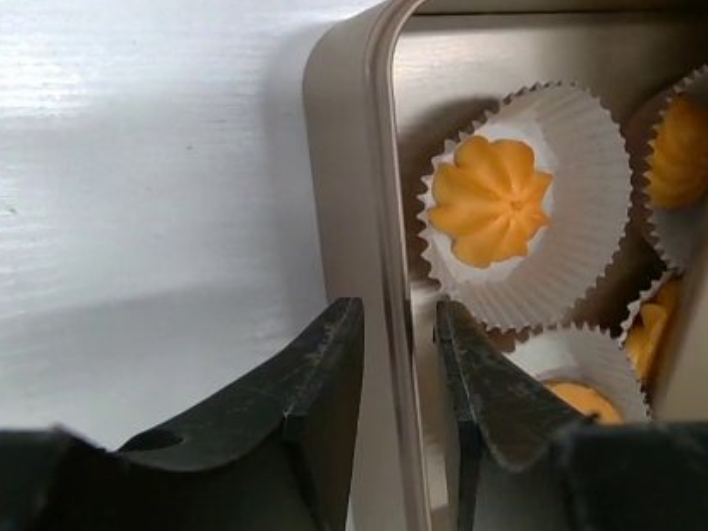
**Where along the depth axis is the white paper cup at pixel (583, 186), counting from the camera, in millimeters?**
219

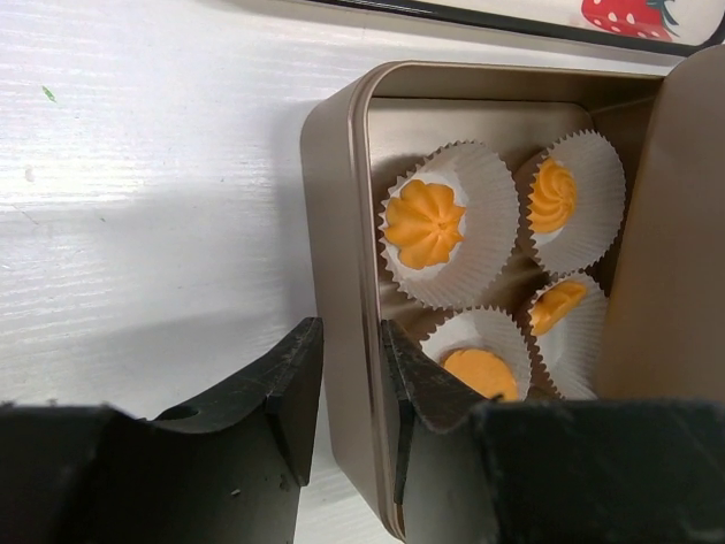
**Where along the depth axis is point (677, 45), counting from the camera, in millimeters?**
268

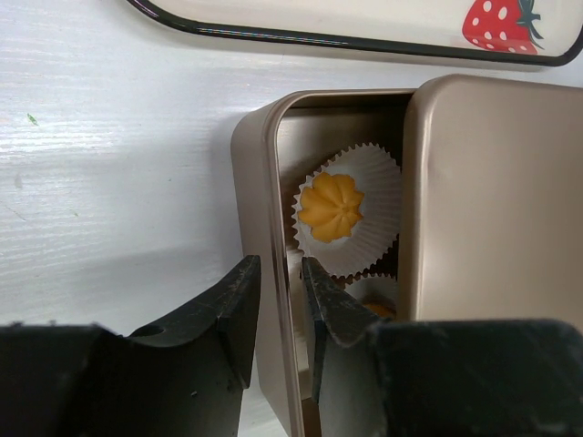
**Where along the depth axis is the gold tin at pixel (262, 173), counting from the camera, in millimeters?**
155

